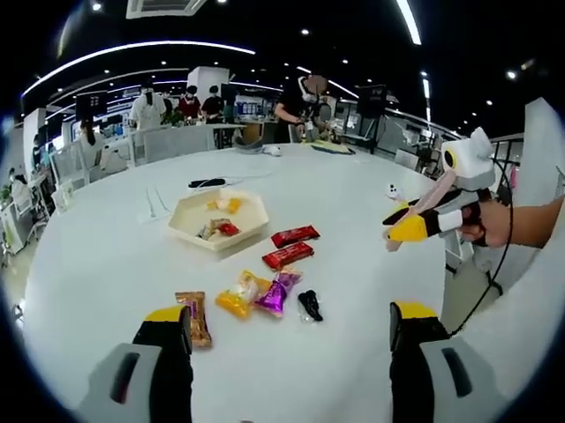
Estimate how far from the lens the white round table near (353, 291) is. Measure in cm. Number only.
26.8

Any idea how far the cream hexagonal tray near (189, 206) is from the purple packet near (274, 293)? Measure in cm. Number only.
29.9

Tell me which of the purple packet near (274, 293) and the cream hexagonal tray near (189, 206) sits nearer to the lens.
purple packet

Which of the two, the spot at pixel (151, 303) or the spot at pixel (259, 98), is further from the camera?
spot at pixel (259, 98)

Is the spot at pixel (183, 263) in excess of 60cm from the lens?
nope

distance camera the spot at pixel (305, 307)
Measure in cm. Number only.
23.3

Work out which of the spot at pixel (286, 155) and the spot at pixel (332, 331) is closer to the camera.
spot at pixel (332, 331)

